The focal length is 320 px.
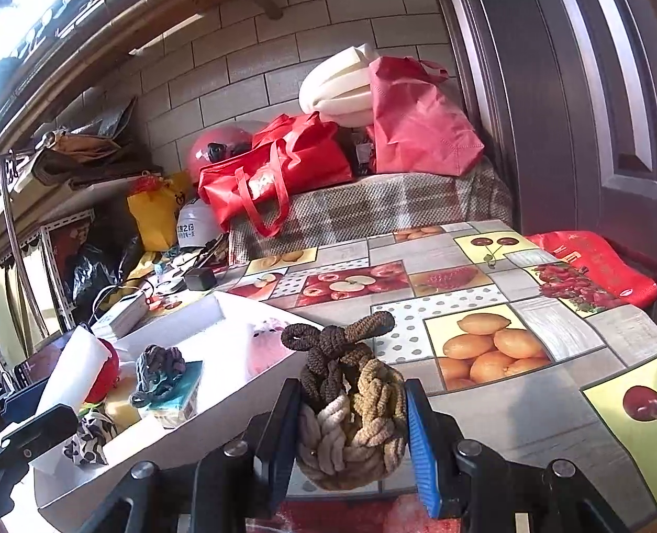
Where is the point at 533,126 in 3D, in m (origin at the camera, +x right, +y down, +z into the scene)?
(0.480, -0.357, 0.615)

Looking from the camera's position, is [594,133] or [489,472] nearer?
[489,472]

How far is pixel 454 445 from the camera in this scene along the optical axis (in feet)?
0.23

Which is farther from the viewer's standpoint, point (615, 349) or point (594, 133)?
point (594, 133)

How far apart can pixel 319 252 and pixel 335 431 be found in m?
0.58

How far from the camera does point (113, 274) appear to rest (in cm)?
96.1

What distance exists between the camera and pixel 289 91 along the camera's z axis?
3.375 feet

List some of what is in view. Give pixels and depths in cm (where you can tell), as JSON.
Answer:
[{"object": "fruit-print tablecloth", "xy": [592, 368], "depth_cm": 18.4}, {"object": "knotted rope ball", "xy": [351, 420]}]

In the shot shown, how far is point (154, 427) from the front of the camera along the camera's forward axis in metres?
0.20

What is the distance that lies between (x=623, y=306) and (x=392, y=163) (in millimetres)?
616

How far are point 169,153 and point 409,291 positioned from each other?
1171 mm

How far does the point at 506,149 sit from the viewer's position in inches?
27.07

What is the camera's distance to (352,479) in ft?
0.30

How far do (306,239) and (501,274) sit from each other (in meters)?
0.53

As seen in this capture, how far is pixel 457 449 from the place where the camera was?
0.07 meters

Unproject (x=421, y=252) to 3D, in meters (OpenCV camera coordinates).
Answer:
(0.157, -0.025, 0.533)

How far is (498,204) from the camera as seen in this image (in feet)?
2.25

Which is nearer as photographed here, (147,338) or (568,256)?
(147,338)
